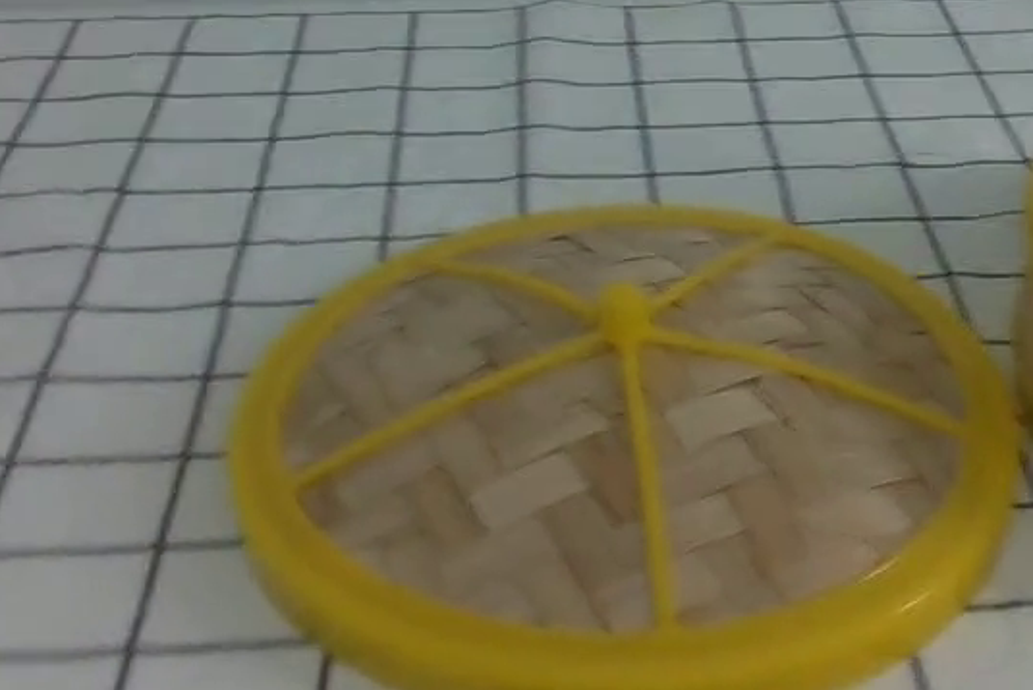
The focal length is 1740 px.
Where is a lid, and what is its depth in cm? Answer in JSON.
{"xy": [620, 443], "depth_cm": 46.3}
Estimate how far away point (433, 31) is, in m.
0.772
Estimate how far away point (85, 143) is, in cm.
67.5
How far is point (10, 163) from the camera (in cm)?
65.9
